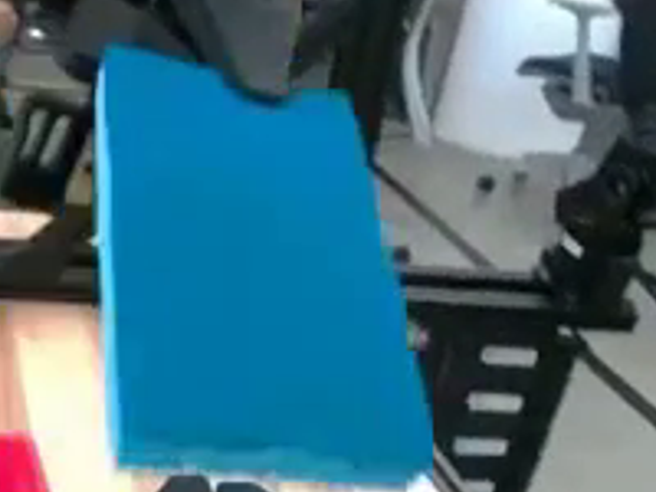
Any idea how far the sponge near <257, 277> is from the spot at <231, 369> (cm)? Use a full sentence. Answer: The straight-line distance between the sponge near <257, 277> and the spot at <231, 369> is 2.5 cm.
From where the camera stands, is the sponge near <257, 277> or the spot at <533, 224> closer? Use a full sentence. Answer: Checking the sponge near <257, 277> against the spot at <533, 224>, the one with less depth is the sponge near <257, 277>.
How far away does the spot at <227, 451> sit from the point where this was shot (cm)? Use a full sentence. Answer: As far as I can tell, the spot at <227, 451> is 19.7 cm from the camera.
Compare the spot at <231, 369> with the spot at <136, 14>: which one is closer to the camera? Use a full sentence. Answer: From the camera's viewpoint, the closer of the spot at <231, 369> and the spot at <136, 14> is the spot at <231, 369>.
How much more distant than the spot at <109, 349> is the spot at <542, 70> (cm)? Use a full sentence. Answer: Subtracting the depth of the spot at <109, 349> from that of the spot at <542, 70> gives 421.2 cm.
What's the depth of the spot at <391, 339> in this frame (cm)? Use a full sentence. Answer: The camera's distance to the spot at <391, 339> comes out to 22.6 cm.
